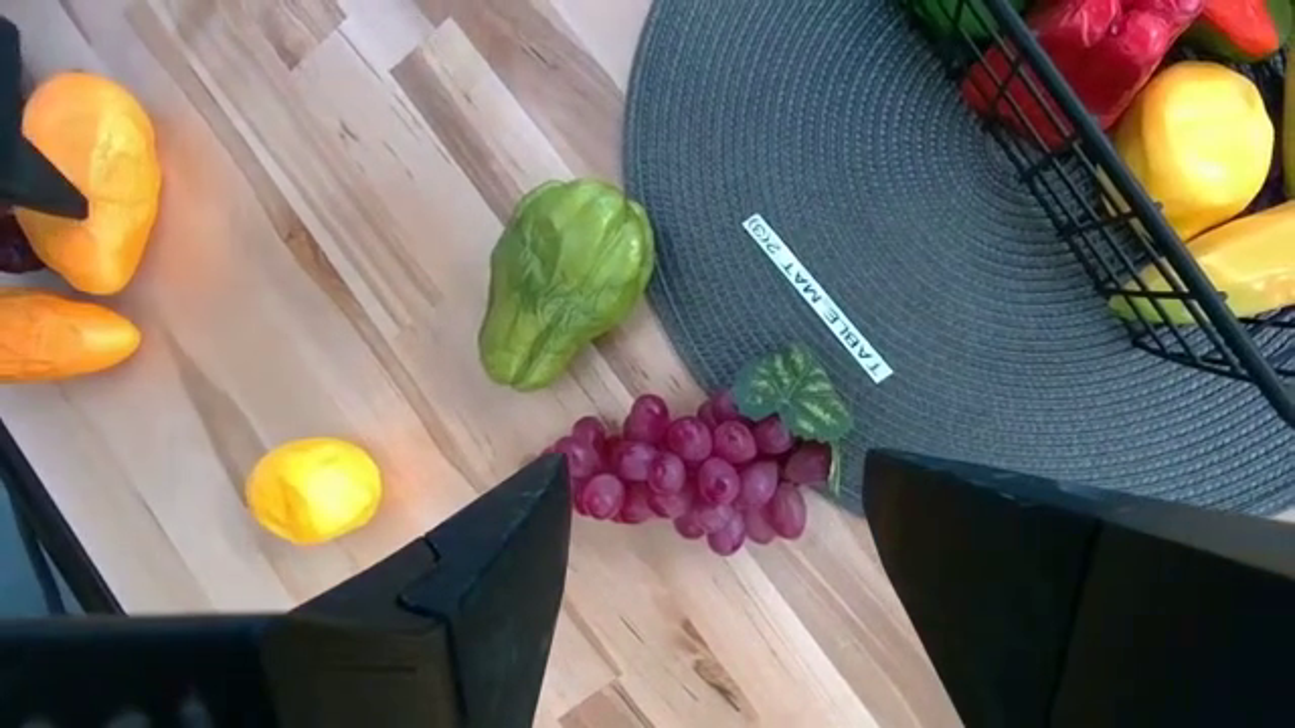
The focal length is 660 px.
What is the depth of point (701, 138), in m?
0.313
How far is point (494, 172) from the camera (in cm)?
33.2
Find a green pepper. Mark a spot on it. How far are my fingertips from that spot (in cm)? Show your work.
Where the fingertips would meet: at (724, 476), depth: about 10.9 cm
Green pepper: at (567, 274), depth: about 26.8 cm
Forward = object depth - fingertip depth = 26.8 - 10.9 = 15.9 cm
Right of the fingertips: about -4.9 cm
Down from the fingertips: about -5.6 cm
Total distance = sqrt(forward^2 + right^2 + down^2) = sqrt(15.9^2 + (-4.9)^2 + (-5.6)^2) = 17.6 cm
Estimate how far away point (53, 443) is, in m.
0.376
